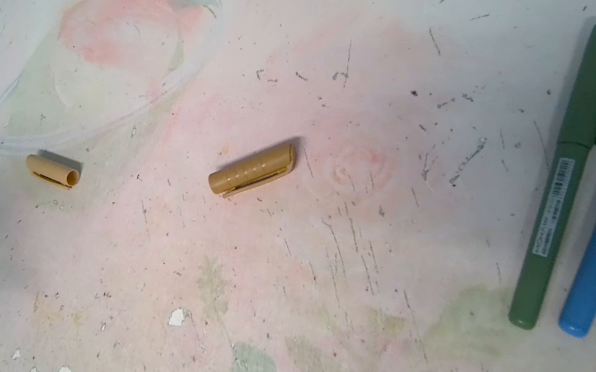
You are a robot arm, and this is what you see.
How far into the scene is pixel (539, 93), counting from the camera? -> ~22.8cm
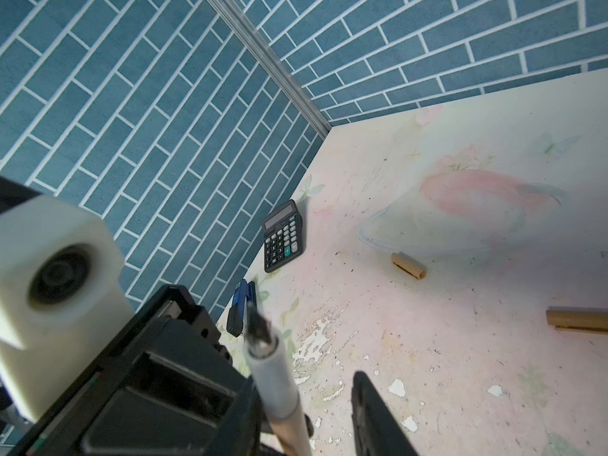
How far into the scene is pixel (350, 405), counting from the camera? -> ~33.2cm
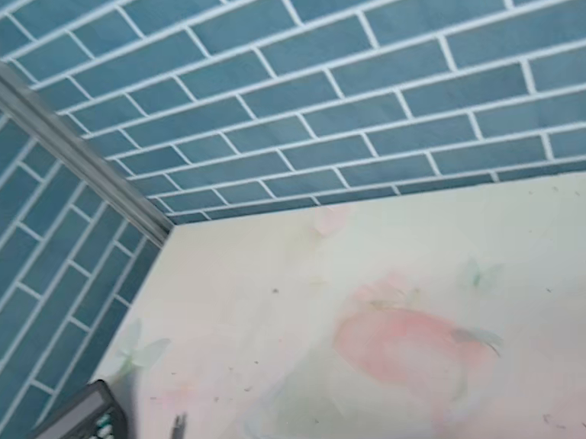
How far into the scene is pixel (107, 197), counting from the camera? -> ~84.7cm
